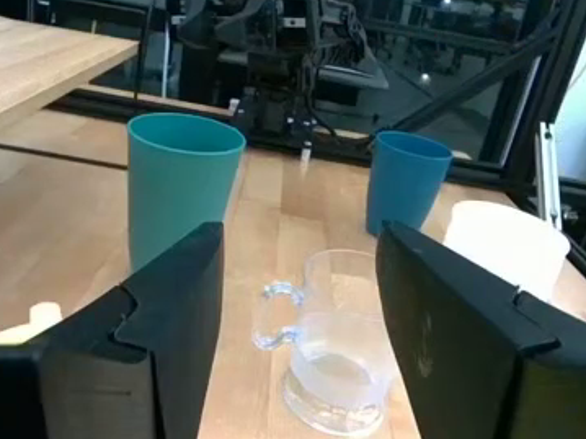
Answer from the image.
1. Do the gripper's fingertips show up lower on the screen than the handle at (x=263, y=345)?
no
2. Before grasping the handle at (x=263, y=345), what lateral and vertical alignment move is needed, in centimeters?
left: 0.6 centimetres, then down: 19.0 centimetres
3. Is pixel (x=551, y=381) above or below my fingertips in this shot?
below
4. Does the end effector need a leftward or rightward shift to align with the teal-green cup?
left
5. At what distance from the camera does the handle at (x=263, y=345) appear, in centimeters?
36.0 centimetres
